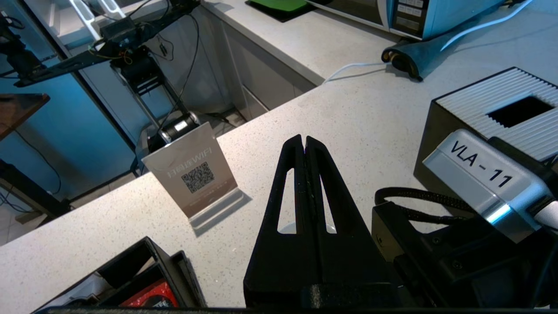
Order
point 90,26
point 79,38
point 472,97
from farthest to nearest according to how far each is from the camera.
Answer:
point 79,38, point 90,26, point 472,97

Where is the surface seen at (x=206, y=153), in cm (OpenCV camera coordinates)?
(-11.1, -1.0, 42.3)

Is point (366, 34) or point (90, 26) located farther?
point (90, 26)

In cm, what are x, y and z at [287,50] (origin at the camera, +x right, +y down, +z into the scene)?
(1.7, -31.7, 81.8)

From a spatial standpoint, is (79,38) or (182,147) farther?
(79,38)

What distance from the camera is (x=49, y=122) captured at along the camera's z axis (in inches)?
53.32

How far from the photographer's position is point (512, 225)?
14.2 cm

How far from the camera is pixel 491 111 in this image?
33.1 centimetres

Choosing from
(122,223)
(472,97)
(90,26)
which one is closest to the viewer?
(472,97)

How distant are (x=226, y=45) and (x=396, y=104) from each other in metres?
0.972

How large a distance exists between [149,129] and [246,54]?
0.871 m

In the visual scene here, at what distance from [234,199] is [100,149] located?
4.666ft

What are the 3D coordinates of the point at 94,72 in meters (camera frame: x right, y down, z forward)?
(-0.921, -0.432, 1.381)

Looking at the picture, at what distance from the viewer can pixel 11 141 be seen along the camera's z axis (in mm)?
1314

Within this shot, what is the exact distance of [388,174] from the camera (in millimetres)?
475

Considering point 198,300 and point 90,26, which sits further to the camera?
point 90,26

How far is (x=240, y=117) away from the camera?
1.822 m

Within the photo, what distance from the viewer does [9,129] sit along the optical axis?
2.906ft

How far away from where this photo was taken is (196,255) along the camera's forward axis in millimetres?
437

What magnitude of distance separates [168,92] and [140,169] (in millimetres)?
439

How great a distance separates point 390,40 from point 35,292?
90.4 cm

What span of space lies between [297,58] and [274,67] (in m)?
0.182

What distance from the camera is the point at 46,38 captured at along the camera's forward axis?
1.215m
